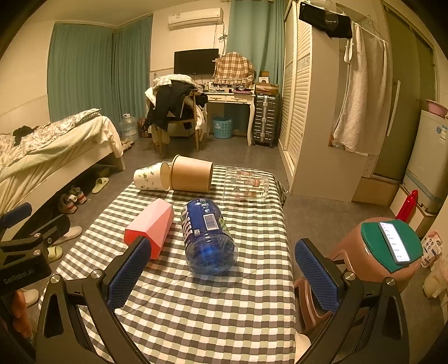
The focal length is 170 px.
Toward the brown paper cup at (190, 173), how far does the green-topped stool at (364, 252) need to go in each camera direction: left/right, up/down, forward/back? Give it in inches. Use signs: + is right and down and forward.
[-17.0, -7.6, +2.5]
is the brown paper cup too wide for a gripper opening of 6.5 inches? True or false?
False
